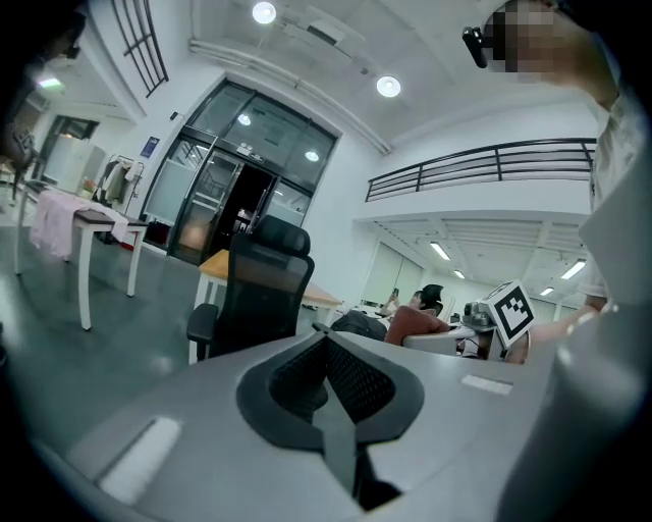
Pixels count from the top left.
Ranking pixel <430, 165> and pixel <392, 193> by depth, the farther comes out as pixel <392, 193>.
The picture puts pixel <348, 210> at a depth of 384cm.
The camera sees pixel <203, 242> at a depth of 270cm.
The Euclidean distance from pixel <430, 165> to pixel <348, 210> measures 213cm.
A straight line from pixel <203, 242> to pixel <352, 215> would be 354cm long.
